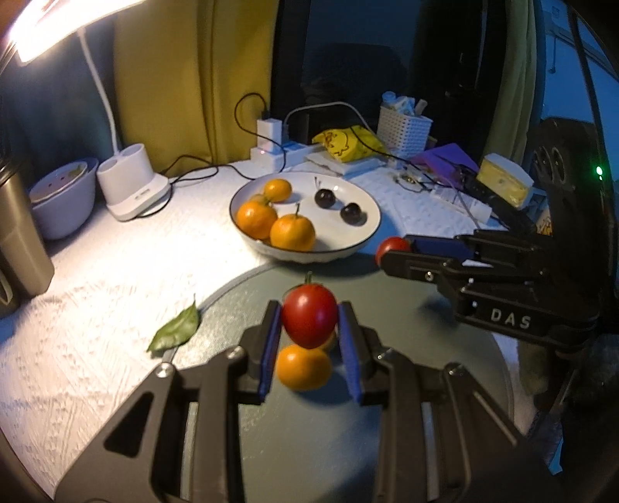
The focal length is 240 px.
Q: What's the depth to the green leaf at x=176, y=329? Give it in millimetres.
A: I'd say 167 millimetres.
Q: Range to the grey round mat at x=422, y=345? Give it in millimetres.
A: About 180 millimetres.
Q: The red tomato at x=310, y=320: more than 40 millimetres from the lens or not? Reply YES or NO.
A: YES
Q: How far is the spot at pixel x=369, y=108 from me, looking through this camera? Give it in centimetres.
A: I'd estimate 63.4 centimetres.
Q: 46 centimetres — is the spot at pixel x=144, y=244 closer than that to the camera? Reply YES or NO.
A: YES
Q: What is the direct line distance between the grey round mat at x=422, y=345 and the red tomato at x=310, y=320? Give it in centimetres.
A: I get 13.3 centimetres.
